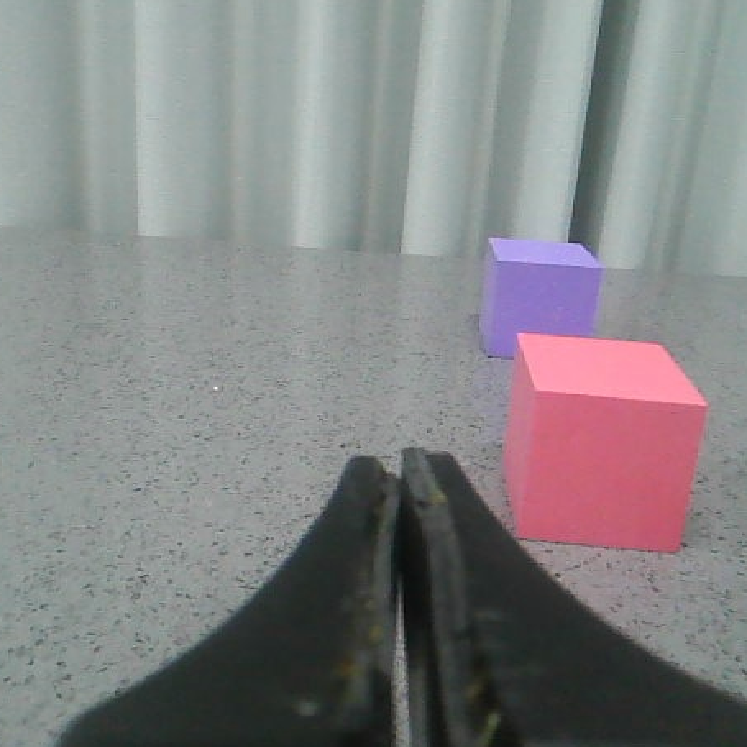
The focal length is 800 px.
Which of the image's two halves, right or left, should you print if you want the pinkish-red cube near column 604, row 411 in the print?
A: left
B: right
B
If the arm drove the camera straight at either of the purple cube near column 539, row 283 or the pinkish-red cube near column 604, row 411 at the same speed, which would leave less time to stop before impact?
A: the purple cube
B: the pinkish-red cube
B
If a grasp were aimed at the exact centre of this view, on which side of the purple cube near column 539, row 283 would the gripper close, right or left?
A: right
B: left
B
